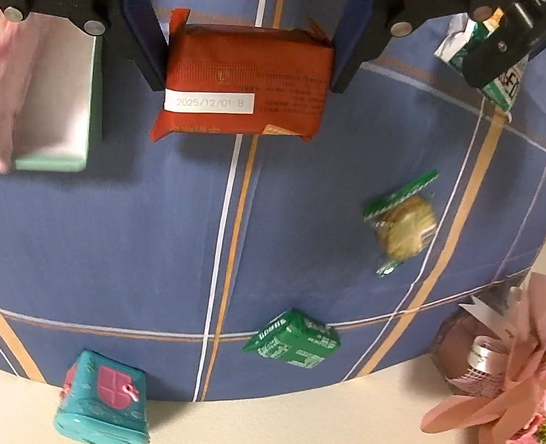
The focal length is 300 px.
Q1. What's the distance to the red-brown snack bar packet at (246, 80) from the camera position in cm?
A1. 9.9

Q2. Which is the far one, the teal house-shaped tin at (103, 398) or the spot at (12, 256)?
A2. teal house-shaped tin at (103, 398)

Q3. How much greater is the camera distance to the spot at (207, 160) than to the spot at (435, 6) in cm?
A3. 10.8

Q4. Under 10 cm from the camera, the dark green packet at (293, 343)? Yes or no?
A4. no

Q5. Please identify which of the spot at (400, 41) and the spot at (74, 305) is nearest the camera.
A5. spot at (400, 41)

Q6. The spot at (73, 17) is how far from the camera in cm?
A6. 5.1

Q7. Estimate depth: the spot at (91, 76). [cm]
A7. 9.8

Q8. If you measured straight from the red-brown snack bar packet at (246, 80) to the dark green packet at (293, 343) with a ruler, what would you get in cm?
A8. 21.0

